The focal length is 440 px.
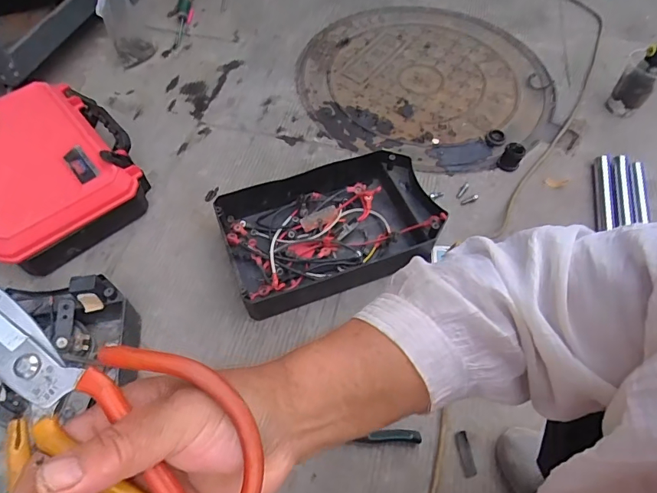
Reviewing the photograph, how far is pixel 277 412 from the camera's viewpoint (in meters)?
0.230

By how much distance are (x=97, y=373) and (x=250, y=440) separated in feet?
0.259

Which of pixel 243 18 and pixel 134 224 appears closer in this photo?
pixel 134 224

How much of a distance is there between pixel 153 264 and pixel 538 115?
903 mm

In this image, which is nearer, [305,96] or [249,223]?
[249,223]

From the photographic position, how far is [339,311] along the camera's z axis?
73.2 centimetres

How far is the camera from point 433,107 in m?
1.035

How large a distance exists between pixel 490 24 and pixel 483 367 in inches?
48.70

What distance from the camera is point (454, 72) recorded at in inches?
44.03

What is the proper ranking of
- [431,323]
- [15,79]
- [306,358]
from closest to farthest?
[306,358] < [431,323] < [15,79]

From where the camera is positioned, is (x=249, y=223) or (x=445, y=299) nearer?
(x=445, y=299)

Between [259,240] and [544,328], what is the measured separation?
586 mm

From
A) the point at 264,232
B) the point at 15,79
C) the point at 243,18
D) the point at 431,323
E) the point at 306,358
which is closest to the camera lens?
the point at 306,358

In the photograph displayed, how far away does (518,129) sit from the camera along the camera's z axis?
3.240ft

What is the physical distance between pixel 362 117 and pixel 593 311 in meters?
0.817

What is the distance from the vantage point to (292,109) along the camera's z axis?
998 millimetres

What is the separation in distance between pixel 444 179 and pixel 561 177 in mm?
248

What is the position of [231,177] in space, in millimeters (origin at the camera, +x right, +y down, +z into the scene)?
(-194, -137, 875)

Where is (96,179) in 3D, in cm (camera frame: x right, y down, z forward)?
(-38.9, -11.2, 73.1)

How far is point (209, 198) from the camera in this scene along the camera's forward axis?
0.857 m

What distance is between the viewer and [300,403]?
240 mm

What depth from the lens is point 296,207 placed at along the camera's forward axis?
0.823 m

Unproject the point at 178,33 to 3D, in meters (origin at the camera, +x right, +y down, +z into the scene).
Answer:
(-0.393, -0.557, 1.127)
